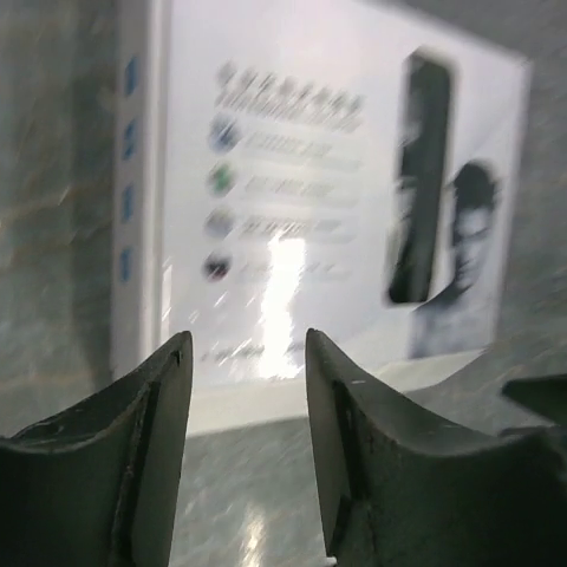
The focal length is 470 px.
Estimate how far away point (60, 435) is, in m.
0.071
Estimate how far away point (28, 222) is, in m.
0.229
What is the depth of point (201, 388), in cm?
22.2
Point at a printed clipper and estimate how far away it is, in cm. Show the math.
Pixel: (419, 177)
Opposite edges: (410, 303), (432, 58)
Size in the image = sqrt((432 - 410)^2 + (303 - 58)^2) = 246 px
Actual size ≈ 14.6 cm
Distance from the camera = focal length * actual size / size in the image = 470 * 14.6 / 246 = 27.9 cm
